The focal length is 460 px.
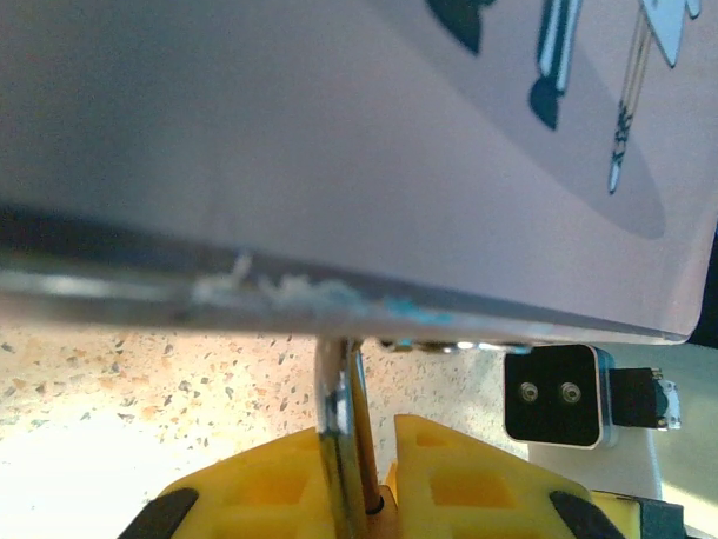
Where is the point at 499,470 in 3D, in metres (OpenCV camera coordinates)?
(0.021, 0.029, 0.066)

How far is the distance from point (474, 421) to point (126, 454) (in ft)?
0.698

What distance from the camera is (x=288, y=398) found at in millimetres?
150

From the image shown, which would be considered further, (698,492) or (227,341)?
(698,492)

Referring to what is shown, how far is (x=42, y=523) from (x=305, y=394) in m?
0.077

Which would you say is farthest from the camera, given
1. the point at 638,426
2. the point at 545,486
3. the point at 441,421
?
the point at 441,421

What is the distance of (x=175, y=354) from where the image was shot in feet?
0.382

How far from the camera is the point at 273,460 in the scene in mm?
70

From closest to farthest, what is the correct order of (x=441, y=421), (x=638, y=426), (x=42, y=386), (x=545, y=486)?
(x=545, y=486)
(x=42, y=386)
(x=638, y=426)
(x=441, y=421)

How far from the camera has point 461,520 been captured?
56 mm

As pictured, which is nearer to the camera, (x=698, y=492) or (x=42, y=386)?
(x=42, y=386)

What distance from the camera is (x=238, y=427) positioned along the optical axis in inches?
5.36

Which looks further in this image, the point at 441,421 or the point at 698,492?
the point at 698,492

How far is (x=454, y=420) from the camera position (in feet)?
0.831

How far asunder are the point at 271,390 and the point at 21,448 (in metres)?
0.065

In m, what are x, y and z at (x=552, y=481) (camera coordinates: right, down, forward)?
(0.027, 0.030, 0.063)

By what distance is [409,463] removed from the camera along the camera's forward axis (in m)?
0.069

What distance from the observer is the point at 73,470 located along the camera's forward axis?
102 millimetres

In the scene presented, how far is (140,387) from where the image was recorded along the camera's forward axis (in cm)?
11.1

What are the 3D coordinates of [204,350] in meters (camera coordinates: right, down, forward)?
(-0.041, 0.021, 0.122)
